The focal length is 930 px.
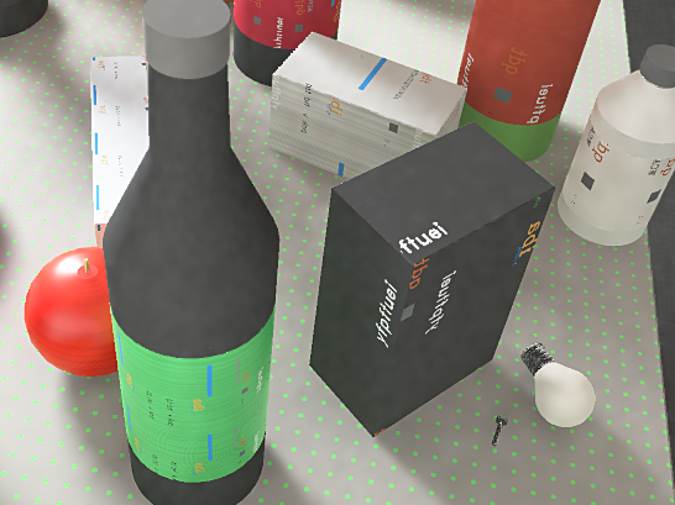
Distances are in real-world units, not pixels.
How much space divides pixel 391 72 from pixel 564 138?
17.5cm

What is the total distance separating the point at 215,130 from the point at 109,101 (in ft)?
1.218

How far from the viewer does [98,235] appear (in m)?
0.618

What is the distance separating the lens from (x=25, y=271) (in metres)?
0.626

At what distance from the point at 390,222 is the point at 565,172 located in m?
0.326

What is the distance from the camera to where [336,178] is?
71.6 centimetres

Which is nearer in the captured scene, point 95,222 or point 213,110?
point 213,110

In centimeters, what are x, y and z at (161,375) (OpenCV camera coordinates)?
(-7.9, 5.6, 42.2)

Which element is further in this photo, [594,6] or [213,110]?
[594,6]

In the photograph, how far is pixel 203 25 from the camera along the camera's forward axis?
32.0 centimetres

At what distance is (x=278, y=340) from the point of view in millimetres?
607

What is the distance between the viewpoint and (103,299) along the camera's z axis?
20.86 inches

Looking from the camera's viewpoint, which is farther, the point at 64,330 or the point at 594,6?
the point at 594,6

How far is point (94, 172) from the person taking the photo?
642 millimetres

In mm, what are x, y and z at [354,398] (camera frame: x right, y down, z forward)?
(10, 88, 562)

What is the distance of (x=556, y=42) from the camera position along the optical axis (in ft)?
2.176

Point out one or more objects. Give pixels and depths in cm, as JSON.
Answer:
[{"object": "bottle", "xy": [192, 275], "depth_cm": 37.7}, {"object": "bulb", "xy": [559, 389], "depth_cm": 56.1}, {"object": "box", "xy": [423, 272], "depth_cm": 45.9}]
